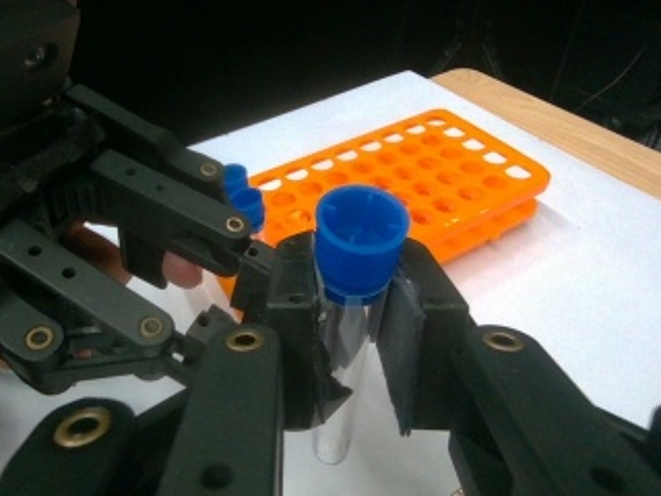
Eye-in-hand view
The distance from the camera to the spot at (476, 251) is 34.2 centimetres.
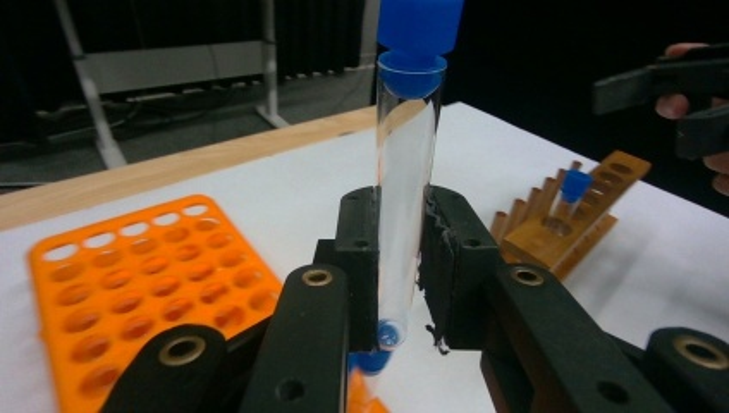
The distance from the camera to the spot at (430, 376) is 25.9 centimetres.
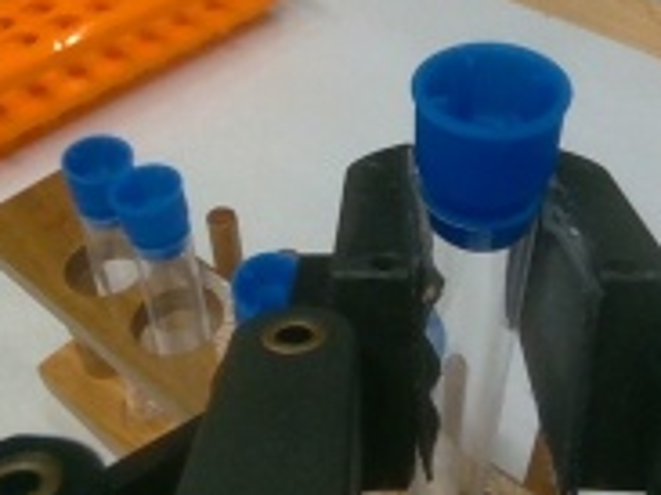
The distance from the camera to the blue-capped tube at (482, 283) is 7.9 centimetres.
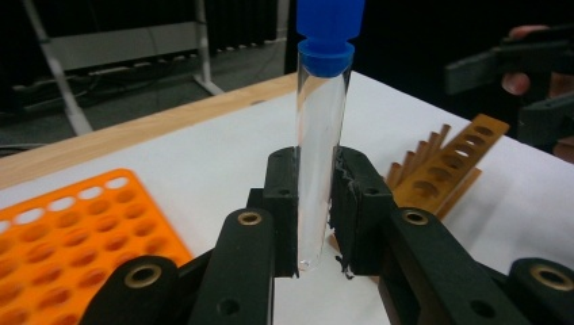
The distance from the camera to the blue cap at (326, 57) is 6.3 centimetres.
